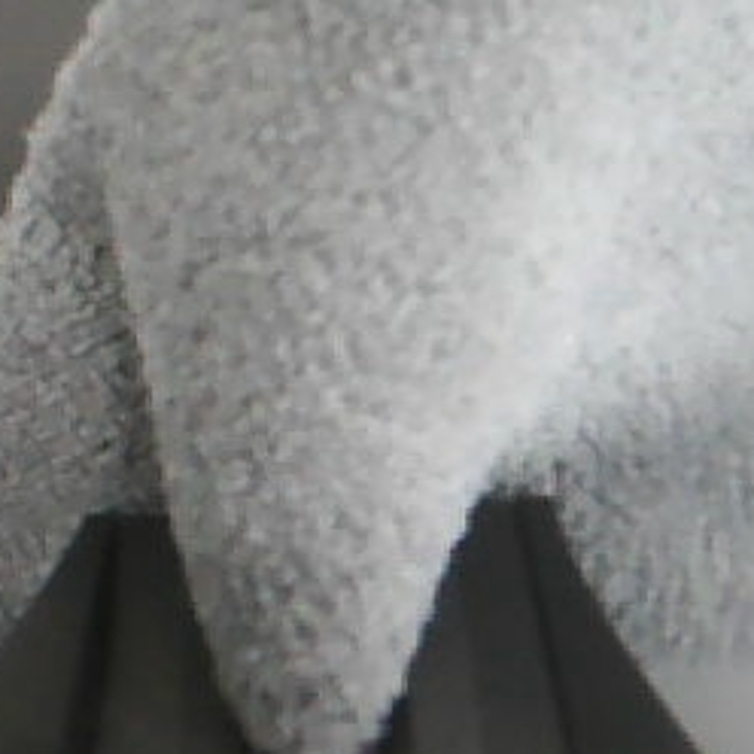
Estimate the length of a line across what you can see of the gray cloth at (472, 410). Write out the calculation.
Real size ≈ 7.7 cm
Opposite edges: (92, 20), (709, 654)
Apparent size = sqrt((709 - 92)^2 + (654 - 20)^2) = 885 px
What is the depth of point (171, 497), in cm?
10.3
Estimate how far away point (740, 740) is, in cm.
30.7
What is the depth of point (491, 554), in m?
0.10
